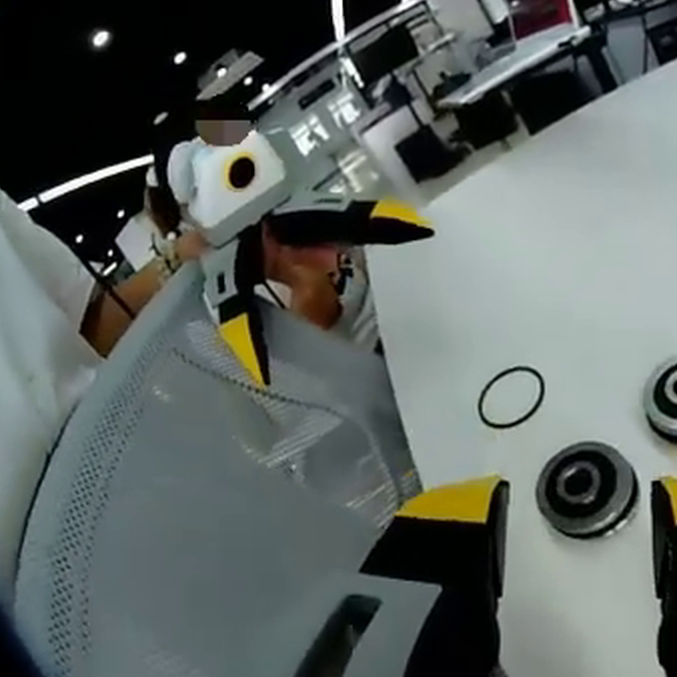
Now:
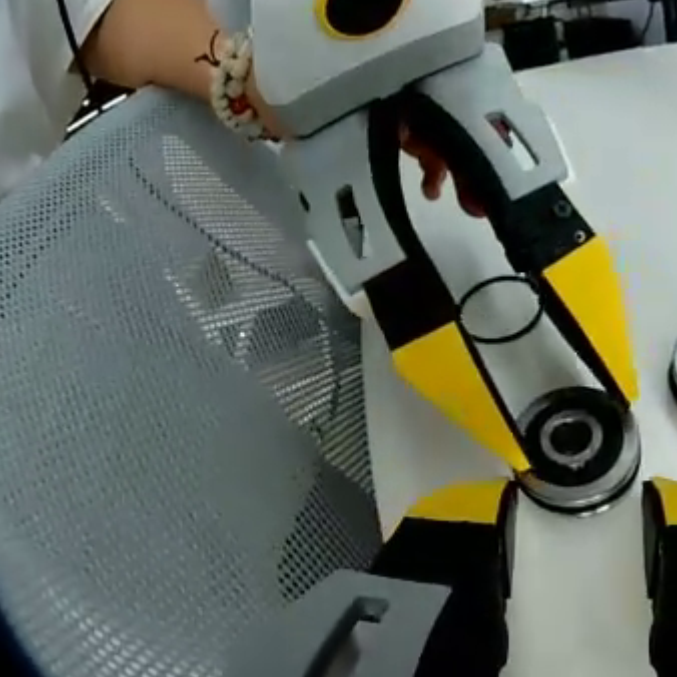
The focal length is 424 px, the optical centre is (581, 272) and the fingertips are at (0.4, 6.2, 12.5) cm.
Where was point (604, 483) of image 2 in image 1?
[607, 511]
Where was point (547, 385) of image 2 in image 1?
[555, 448]
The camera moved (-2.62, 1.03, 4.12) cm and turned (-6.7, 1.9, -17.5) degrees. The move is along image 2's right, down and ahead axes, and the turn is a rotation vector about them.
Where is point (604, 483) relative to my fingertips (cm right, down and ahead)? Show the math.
Same point in image 1: (607, 511)
Lens distortion: too large to triangulate
Depth by eye ≈ 11.3 cm
Right of the camera ≈ 0.7 cm
Down from the camera ≈ 6.2 cm
From the fingertips = (right, down, depth) - fingertips = (0.7, 6.2, 11.3) - (0.4, 6.2, 12.5) = (0.3, 0.0, -1.2) cm
Would closing now pinch that exact spot? yes
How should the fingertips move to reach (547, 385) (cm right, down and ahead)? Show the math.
Same point in image 1: (555, 448)
Lens distortion: too large to triangulate
Depth by eye ≈ 16.2 cm
Right of the camera ≈ -1.3 cm
Down from the camera ≈ 4.5 cm
From the fingertips = (right, down, depth) - fingertips = (-1.3, 4.5, 16.2) - (0.4, 6.2, 12.5) = (-1.7, -1.7, 3.7) cm
Would closing now pinch that exact spot? no
